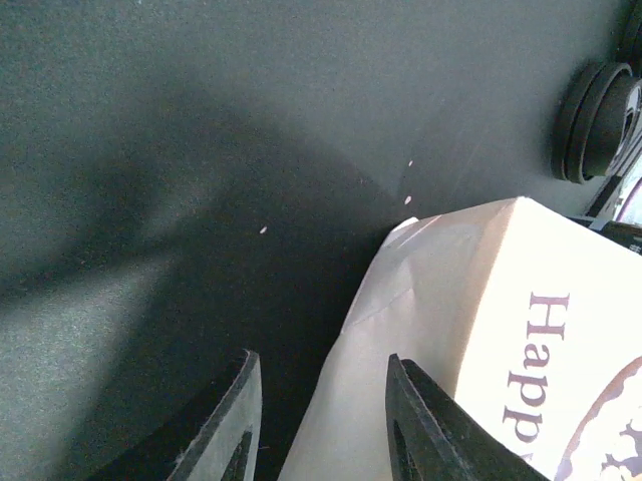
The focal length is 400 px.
[INFO] the point at <330, 50> z-depth: 120mm
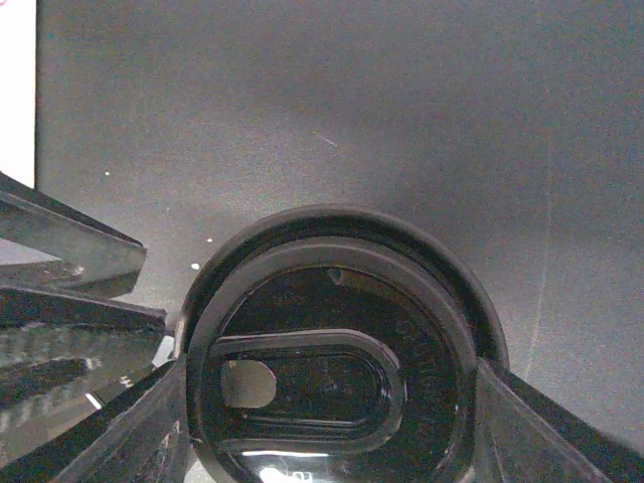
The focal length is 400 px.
[INFO] the point at <509, 311> z-depth: 180mm
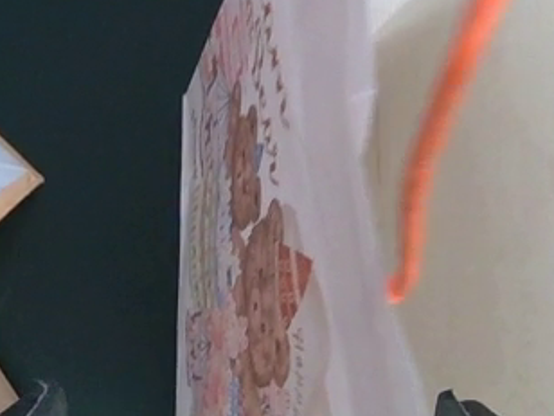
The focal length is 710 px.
[INFO] the point at <2, 393> z-depth: 333mm
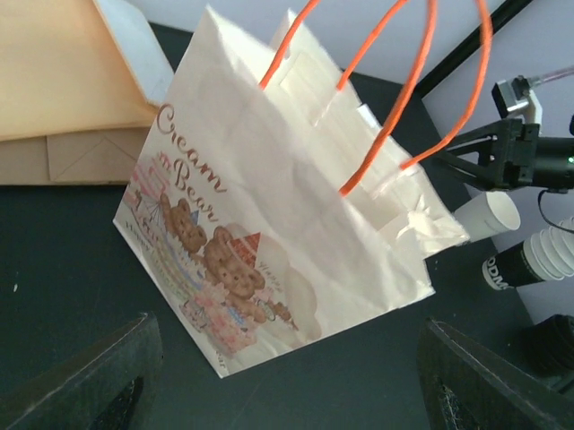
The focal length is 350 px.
[INFO] the point at <424, 374> z-depth: 90mm
